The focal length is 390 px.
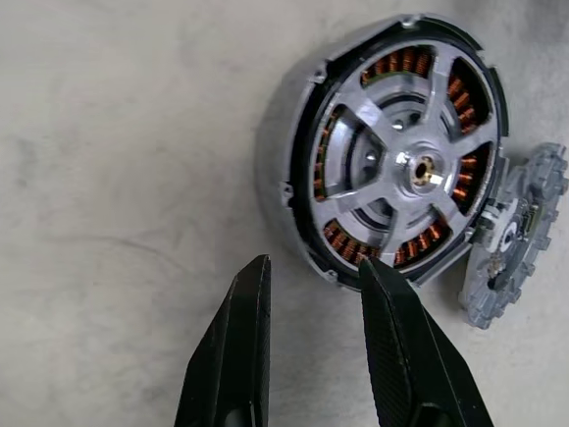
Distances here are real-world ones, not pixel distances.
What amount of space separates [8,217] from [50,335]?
3.3 cm

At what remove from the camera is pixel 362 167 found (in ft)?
0.39

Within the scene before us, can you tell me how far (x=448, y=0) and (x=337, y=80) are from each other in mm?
70

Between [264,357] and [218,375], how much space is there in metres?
0.01

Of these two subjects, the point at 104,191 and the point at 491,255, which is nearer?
the point at 104,191

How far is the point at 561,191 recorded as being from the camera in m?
0.18

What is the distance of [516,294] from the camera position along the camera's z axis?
0.589 feet

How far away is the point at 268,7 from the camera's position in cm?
11.0

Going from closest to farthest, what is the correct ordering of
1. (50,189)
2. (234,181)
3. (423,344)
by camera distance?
(423,344) < (50,189) < (234,181)

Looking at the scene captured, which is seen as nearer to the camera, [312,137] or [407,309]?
[407,309]

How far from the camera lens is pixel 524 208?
0.17 metres

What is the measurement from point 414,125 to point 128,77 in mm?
83

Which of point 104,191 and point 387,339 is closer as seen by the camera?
point 387,339

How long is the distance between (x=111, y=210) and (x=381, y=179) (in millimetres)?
77

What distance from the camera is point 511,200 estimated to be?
0.517ft

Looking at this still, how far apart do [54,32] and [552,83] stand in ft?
0.66

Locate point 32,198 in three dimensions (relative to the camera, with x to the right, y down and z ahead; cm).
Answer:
(-6.0, -0.4, 9.0)

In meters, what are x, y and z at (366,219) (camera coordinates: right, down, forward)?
(0.026, 0.002, 0.124)

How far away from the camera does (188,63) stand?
0.329 feet

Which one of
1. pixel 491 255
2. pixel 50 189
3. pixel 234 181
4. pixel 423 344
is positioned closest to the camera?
pixel 423 344

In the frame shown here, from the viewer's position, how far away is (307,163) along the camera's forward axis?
110 millimetres

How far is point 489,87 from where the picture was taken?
0.13m

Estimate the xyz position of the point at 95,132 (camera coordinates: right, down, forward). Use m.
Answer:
(-0.046, -0.020, 0.093)
